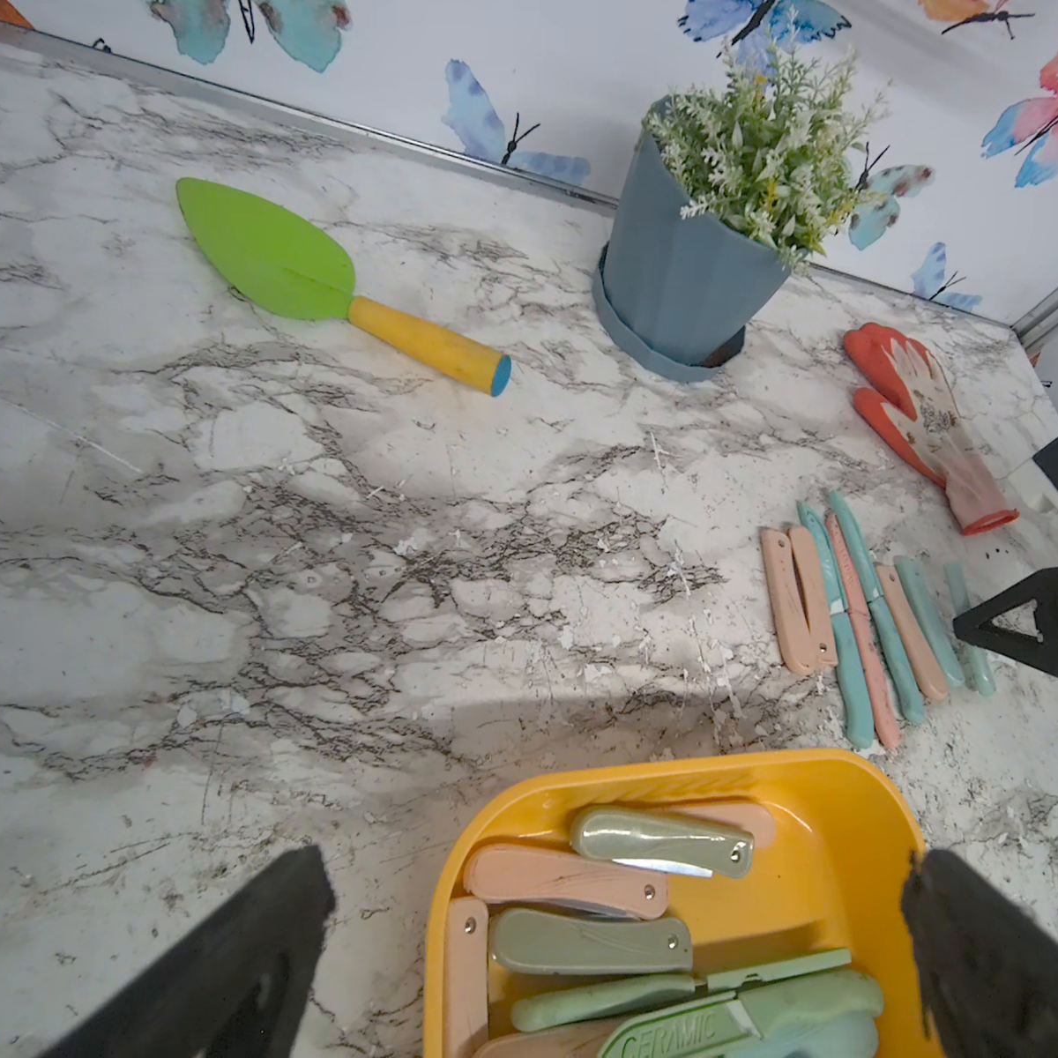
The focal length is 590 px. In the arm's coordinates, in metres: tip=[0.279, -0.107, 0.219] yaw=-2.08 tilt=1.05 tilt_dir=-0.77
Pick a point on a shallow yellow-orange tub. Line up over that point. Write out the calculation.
Shallow yellow-orange tub: pixel (818, 894)
Spot straight below the gripper: (445, 895)
Gap right in the picture ≈ 0.221 m
Gap up in the picture ≈ 0.002 m
Picture right, in the arm's axes = (cos(yaw), sin(yaw)) = (cos(-2.08), sin(-2.08)) = (-0.487, -0.873)
Picture up, in the arm's axes = (-sin(yaw), cos(yaw)) = (0.873, -0.487)
Move = gap right · picture right + gap up · picture up = 0.221 · (-0.487, -0.873) + 0.002 · (0.873, -0.487) = (-0.106, -0.194) m
Target = tip + move = (0.279, -0.107) + (-0.106, -0.194) = (0.173, -0.301) m
Length of the move = √((-0.106)² + (-0.194)²) = 0.221 m
Lined up before the move (within 0.02 m)? 0.221 ≥ 0.02, so no
